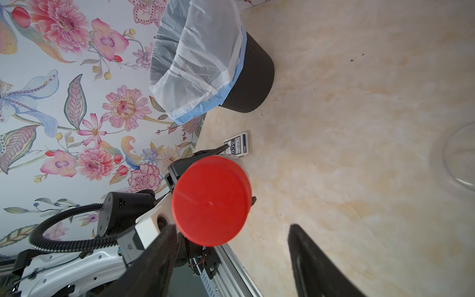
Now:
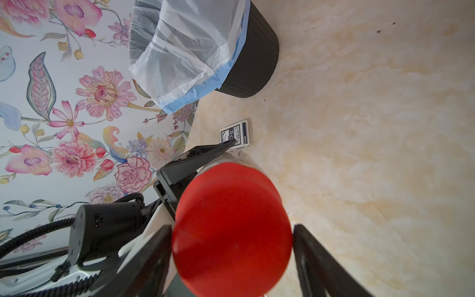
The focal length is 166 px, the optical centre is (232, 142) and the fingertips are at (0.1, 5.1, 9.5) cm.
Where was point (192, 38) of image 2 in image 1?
[200, 66]
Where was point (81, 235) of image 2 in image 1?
[109, 213]
